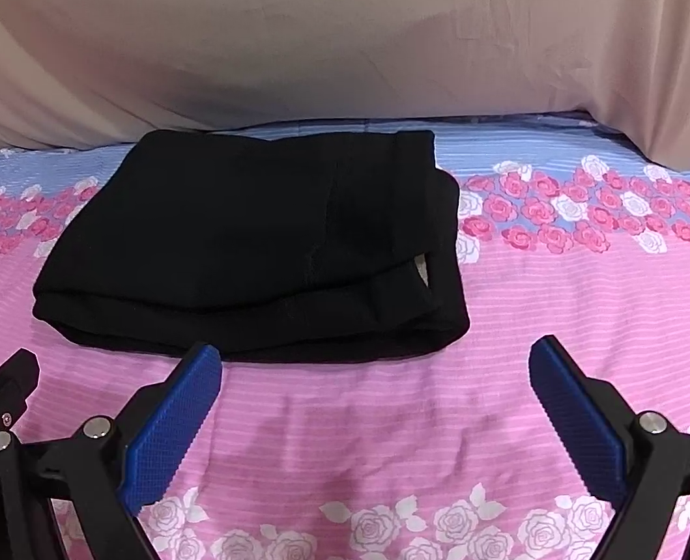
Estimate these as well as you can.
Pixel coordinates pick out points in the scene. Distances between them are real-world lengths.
<question>I'm wondering how far the point at (570, 493) is from the point at (483, 134). Round it.</question>
<answer>36 cm</answer>
<question>I'm wondering how far the point at (71, 323) is from the point at (221, 286). Round it.</question>
<answer>11 cm</answer>
<question>I'm wondering how far the point at (514, 544) is from the point at (459, 61). Round it.</question>
<answer>36 cm</answer>
<question>What depth does the camera see the point at (483, 134) at? Round it.</question>
<answer>40 cm</answer>
<question>depth from camera for the point at (71, 323)
Round it.</question>
<answer>22 cm</answer>
<question>In this image, is the point at (514, 544) over 7 cm away from the camera? (yes/no)</question>
<answer>yes</answer>
<question>For this image, determine the depth of the point at (570, 493). Round it.</question>
<answer>16 cm</answer>
